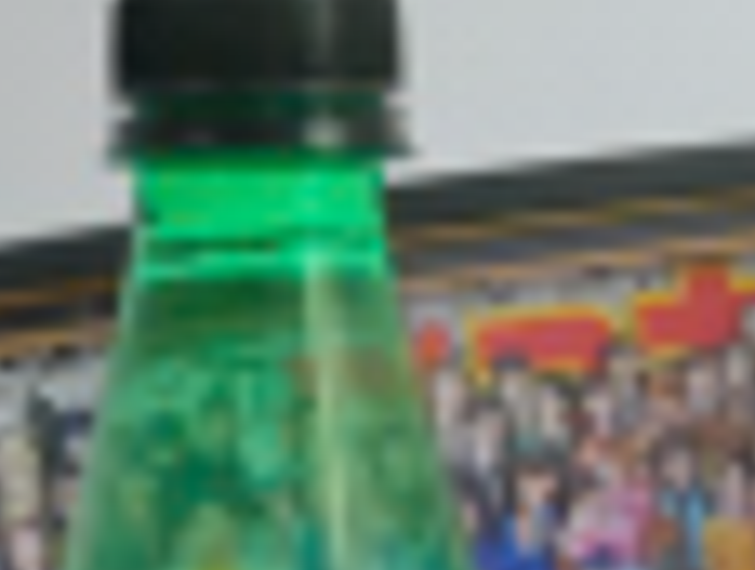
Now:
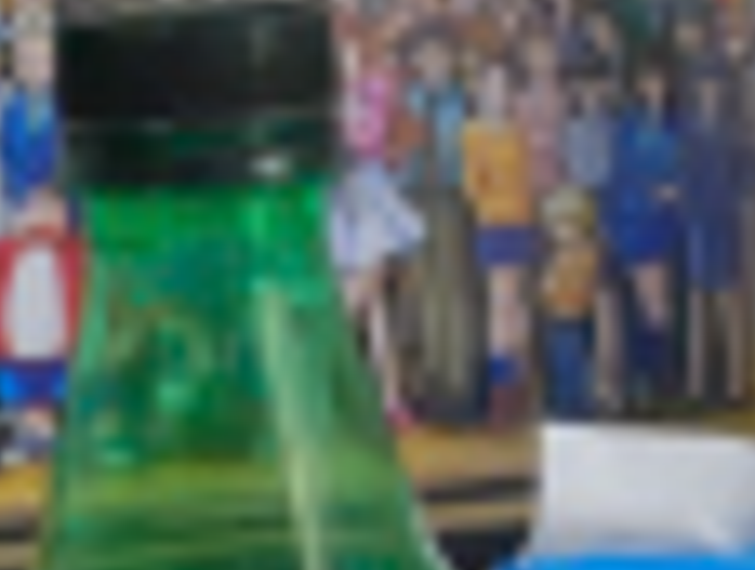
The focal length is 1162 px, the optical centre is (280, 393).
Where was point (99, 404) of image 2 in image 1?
moved
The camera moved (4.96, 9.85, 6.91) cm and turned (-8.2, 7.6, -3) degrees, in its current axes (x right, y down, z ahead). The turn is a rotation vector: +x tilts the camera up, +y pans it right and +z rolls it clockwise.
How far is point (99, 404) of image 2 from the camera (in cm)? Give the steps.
Match in image 1: it moved, so can't triangulate
Estimated depth ≈ 13.1 cm
